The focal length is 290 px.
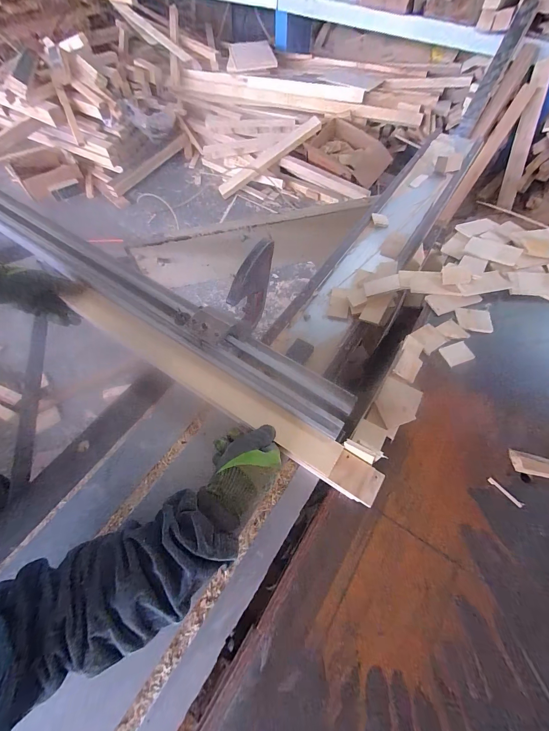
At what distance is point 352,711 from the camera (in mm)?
319

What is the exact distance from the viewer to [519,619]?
366 mm

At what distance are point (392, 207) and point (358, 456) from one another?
3.165 ft

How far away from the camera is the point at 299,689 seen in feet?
1.07

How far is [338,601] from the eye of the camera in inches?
14.45

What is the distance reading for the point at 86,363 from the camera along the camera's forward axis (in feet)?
2.13

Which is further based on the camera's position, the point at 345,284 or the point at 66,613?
the point at 345,284

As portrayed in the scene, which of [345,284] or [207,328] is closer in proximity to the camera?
[207,328]

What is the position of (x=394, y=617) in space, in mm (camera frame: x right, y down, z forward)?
(152, 320, 361)

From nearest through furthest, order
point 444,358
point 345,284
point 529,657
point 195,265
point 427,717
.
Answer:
1. point 427,717
2. point 529,657
3. point 444,358
4. point 345,284
5. point 195,265

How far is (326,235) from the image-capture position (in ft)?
4.54

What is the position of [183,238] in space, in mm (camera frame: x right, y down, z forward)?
(-391, -544, 1225)

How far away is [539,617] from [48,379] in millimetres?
911

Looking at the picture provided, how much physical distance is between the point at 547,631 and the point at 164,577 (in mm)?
479

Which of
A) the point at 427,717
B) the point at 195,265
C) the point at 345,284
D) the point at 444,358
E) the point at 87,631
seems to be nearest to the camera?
the point at 87,631

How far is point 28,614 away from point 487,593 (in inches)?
20.82

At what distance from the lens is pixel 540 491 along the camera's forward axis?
1.443ft

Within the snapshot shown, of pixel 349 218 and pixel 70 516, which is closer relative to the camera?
pixel 70 516

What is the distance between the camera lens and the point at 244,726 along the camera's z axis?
1.034 feet

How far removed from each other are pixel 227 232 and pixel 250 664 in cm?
129.1

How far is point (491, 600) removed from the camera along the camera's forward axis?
0.37m

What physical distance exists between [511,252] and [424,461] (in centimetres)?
57.3

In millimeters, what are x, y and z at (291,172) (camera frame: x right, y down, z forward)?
(146, -1645, 2439)
